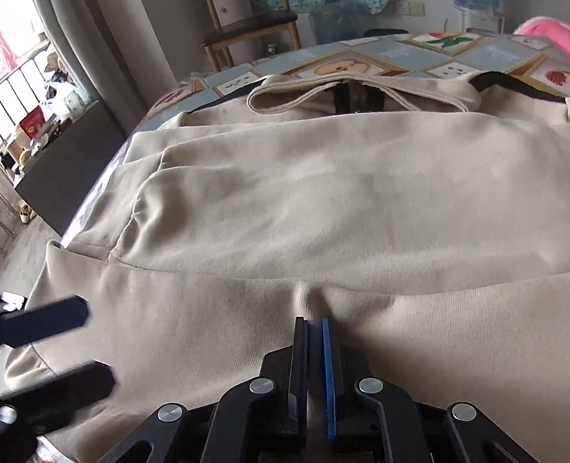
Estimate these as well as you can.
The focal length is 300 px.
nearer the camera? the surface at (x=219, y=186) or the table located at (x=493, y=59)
the surface at (x=219, y=186)
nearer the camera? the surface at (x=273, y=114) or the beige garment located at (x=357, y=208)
the beige garment located at (x=357, y=208)
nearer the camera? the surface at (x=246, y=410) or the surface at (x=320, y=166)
the surface at (x=246, y=410)
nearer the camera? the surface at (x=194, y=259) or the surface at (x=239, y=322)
the surface at (x=239, y=322)
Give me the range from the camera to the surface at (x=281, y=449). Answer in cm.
about 6.2 cm
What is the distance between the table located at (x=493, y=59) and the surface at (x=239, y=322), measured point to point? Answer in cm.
about 43.1 cm
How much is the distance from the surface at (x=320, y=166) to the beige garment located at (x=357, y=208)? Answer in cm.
about 5.0 cm
